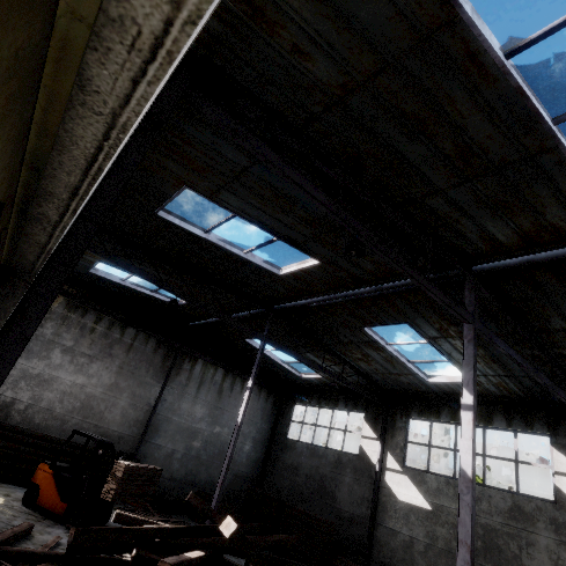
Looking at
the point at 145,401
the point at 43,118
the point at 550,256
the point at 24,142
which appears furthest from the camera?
the point at 145,401

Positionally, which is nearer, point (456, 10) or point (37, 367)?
point (456, 10)

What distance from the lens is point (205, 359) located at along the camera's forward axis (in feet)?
71.5

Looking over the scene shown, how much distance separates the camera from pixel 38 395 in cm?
1657

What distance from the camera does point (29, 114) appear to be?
0.89 meters

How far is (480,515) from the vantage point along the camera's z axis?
14255mm

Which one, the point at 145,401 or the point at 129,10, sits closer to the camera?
the point at 129,10

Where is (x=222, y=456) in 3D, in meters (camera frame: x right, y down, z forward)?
(-3.45, 9.66, 21.74)

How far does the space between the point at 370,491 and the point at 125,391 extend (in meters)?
12.5

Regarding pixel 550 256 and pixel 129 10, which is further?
pixel 550 256

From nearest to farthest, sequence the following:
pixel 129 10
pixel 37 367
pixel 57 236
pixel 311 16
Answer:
pixel 129 10 < pixel 57 236 < pixel 311 16 < pixel 37 367

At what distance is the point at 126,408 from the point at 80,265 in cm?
779

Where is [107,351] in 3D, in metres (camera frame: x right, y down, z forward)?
(-8.88, 3.36, 18.62)

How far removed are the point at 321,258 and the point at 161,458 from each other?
595 inches

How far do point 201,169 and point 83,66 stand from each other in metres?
7.20

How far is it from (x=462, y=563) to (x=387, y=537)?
10858mm

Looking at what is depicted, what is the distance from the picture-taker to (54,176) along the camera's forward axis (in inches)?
49.5

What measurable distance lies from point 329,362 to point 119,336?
1076 centimetres

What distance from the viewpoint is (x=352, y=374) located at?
745 inches

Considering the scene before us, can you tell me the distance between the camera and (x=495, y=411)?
15318 mm

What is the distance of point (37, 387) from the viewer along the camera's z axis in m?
16.6

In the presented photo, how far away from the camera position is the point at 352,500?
18.2 metres

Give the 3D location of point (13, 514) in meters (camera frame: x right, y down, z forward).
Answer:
(-7.75, 6.57, 10.93)
